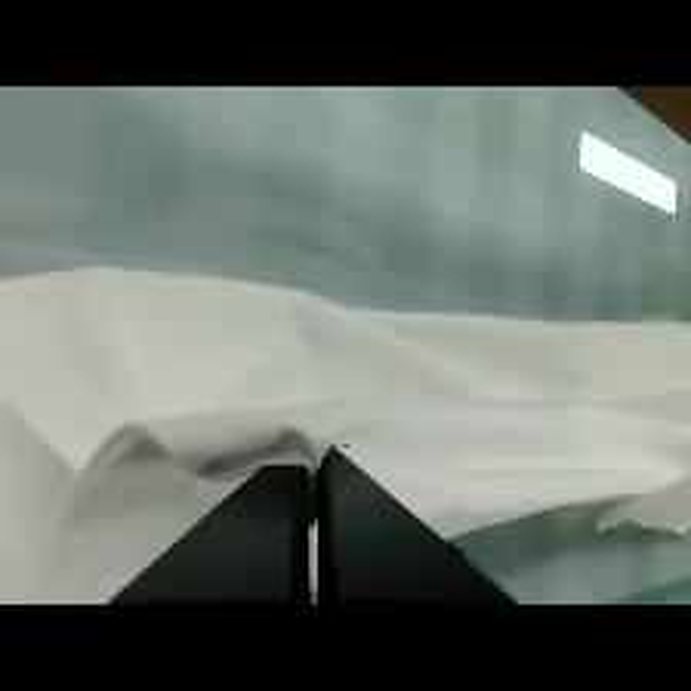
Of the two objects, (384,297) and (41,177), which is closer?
(41,177)

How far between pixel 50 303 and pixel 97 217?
0.038 m

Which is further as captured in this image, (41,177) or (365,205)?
(365,205)

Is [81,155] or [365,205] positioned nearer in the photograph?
[81,155]

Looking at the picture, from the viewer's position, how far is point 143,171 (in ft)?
0.941

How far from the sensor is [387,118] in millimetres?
380

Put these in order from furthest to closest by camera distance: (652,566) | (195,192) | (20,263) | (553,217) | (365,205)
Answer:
(652,566)
(553,217)
(365,205)
(195,192)
(20,263)

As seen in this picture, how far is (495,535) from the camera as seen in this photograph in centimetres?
45.0

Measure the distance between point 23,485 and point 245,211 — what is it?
0.473ft

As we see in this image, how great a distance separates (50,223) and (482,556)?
31.0cm

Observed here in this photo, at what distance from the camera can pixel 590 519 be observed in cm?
53.2

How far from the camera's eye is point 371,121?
1.224 feet

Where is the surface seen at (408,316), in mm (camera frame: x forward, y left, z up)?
(393, -46, 22)

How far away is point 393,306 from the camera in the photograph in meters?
0.386

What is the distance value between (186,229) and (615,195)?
15.05 inches

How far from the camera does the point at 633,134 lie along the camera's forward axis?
22.64 inches

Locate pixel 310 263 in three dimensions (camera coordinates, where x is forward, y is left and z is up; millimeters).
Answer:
(346, 6, 44)

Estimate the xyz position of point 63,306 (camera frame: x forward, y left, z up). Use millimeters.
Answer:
(263, 92, 18)

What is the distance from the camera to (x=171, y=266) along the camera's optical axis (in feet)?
0.970

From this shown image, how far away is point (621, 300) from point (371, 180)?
0.283 metres

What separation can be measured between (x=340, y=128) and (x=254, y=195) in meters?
0.066

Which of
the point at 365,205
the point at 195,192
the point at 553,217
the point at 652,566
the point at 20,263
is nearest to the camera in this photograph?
the point at 20,263

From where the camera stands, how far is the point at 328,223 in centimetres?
35.4
